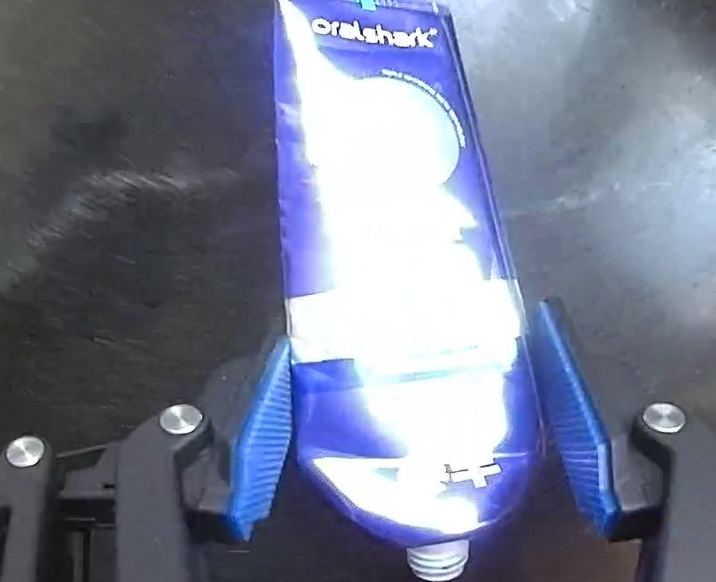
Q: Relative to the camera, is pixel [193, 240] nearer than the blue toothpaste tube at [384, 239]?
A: No.
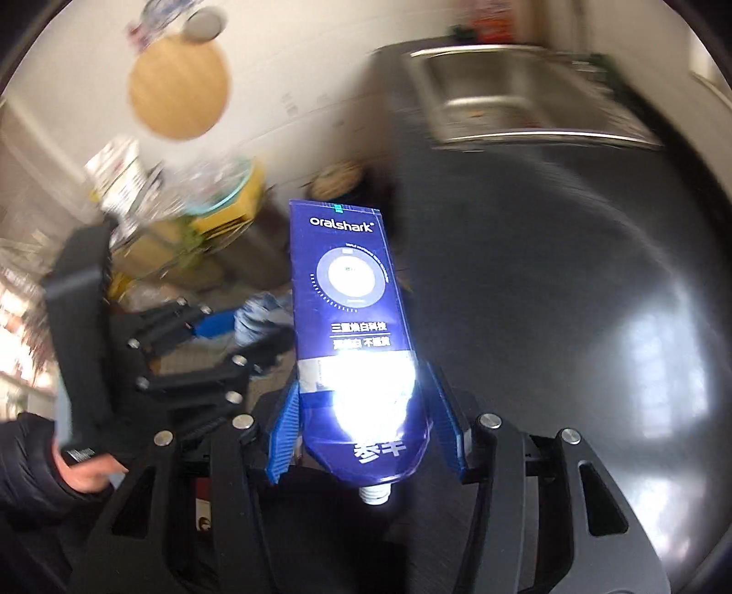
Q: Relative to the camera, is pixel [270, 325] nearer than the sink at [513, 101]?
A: Yes.
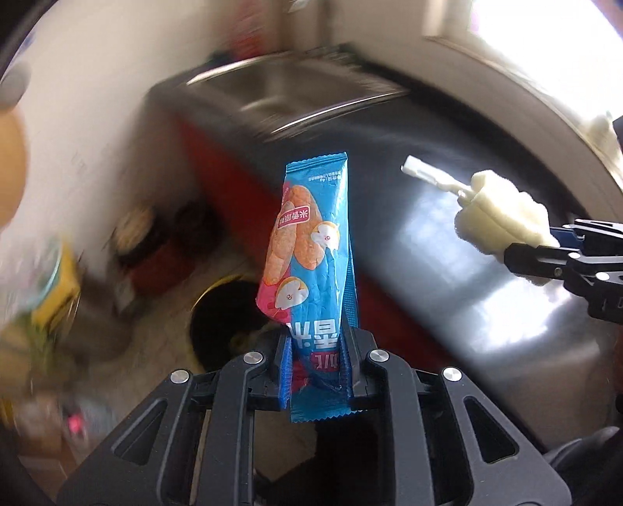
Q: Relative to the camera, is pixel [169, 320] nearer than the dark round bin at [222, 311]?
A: No.
